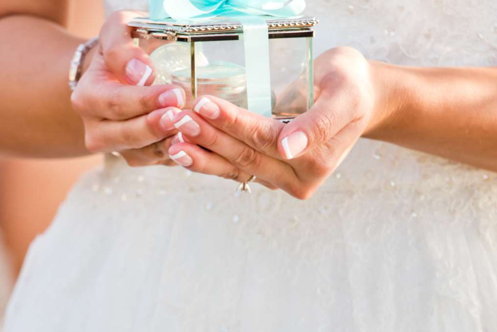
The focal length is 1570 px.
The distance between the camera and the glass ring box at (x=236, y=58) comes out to 893 mm.
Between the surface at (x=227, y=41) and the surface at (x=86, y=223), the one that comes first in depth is the surface at (x=227, y=41).
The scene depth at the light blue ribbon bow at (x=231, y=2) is 889 mm.
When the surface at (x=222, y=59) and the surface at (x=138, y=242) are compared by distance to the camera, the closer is the surface at (x=222, y=59).
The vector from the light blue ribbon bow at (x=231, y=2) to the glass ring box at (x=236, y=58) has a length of 32 mm.
